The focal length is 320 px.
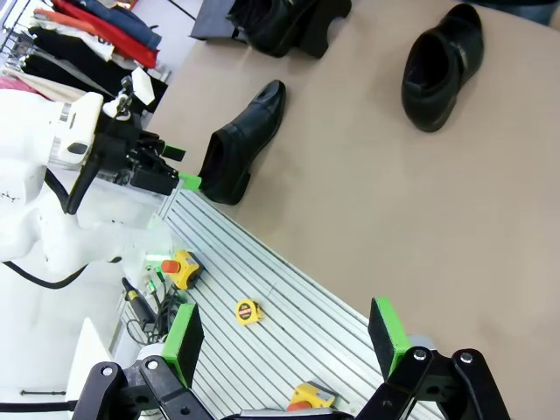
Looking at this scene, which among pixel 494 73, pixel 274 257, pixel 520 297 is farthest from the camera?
pixel 274 257

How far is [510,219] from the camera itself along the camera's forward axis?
0.355 meters

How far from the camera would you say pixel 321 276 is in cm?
50.3

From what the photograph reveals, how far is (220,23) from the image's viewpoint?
70.9 cm

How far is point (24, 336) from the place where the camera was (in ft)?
5.192

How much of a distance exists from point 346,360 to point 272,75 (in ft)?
2.039

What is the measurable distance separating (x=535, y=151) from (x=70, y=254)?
3.012 feet

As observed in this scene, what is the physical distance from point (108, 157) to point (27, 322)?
2086 mm

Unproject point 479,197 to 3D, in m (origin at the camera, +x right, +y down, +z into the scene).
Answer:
(0.281, -0.025, 0.386)

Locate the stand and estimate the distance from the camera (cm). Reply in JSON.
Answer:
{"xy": [213, 26], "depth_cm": 72.8}

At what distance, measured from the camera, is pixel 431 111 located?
1.287 feet

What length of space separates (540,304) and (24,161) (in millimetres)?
697

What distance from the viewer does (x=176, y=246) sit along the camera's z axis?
92.3 centimetres

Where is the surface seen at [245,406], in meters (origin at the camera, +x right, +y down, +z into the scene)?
(-0.086, 0.470, 0.680)

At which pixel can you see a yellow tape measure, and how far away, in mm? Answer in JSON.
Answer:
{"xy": [248, 311], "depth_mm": 708}

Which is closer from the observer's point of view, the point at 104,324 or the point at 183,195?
the point at 183,195

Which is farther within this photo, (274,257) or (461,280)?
(274,257)

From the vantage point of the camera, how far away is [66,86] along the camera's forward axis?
1.304m

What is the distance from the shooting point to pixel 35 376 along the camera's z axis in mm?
1723
